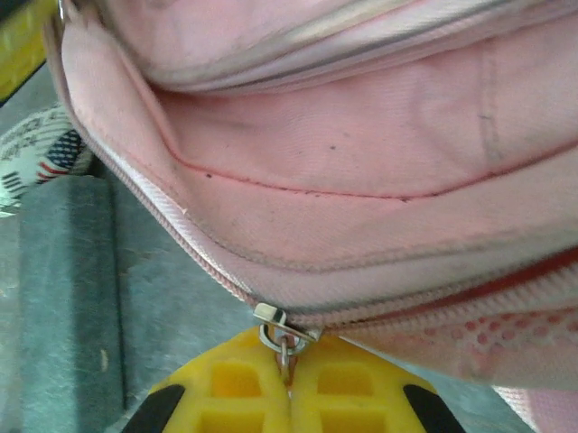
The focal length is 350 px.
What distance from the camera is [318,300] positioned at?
7.3 centimetres

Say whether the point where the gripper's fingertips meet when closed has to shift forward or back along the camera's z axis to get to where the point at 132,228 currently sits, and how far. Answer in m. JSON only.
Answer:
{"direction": "forward", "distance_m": 0.137}

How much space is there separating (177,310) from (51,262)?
0.295 feet

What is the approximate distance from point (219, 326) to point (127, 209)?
0.107 metres

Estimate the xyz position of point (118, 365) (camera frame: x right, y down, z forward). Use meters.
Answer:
(-0.110, 0.097, 0.222)

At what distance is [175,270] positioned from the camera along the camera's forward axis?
0.207m

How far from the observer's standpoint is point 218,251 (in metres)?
0.083

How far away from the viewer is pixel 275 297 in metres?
0.077

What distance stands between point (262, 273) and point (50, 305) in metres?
0.204

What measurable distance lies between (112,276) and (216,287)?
8.8 centimetres

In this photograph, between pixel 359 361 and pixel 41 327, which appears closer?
pixel 359 361

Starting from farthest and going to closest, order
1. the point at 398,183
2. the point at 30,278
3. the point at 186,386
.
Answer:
the point at 30,278, the point at 398,183, the point at 186,386

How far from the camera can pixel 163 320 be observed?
0.688ft

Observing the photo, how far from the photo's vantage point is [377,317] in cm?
7.4

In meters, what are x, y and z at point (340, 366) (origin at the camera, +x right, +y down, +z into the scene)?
(0.010, 0.031, 0.071)

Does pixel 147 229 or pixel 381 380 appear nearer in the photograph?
pixel 381 380

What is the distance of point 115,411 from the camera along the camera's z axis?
21.5cm

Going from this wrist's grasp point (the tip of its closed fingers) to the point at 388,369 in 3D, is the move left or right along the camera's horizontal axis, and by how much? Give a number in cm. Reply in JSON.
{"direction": "right", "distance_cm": 1.8}

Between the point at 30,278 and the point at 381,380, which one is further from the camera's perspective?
the point at 30,278

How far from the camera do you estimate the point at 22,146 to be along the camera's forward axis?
0.800 feet

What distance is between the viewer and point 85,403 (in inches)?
7.97

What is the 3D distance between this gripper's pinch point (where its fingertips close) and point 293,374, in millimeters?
24

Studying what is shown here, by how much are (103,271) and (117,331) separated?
4.0 centimetres

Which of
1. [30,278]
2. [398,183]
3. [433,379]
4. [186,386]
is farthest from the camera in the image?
[30,278]

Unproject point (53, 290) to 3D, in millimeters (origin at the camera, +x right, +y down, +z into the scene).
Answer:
(-147, 47, 216)

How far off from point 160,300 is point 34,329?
0.293 ft

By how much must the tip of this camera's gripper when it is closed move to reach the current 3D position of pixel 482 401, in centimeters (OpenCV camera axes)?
(6.5, 2.9, 2.7)
